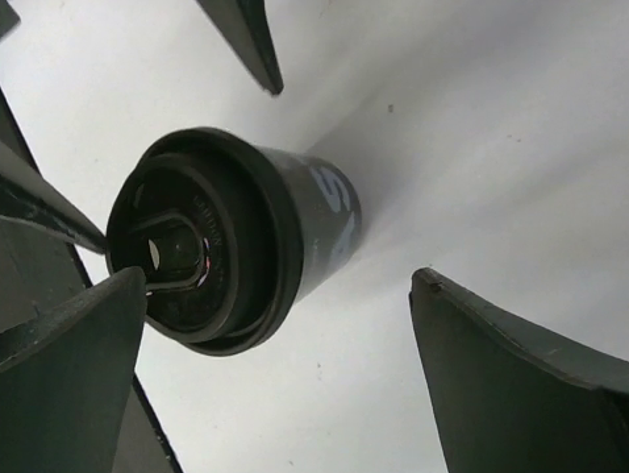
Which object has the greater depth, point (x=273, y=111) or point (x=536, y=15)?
point (x=273, y=111)
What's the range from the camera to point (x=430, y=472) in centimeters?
~26.9 centimetres
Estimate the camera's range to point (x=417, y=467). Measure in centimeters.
~27.1 centimetres
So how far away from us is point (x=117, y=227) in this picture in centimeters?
~19.7 centimetres
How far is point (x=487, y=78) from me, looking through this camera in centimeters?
~23.8 centimetres
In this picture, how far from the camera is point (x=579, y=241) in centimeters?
~22.8 centimetres
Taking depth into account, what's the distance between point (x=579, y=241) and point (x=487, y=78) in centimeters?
~8.3 centimetres
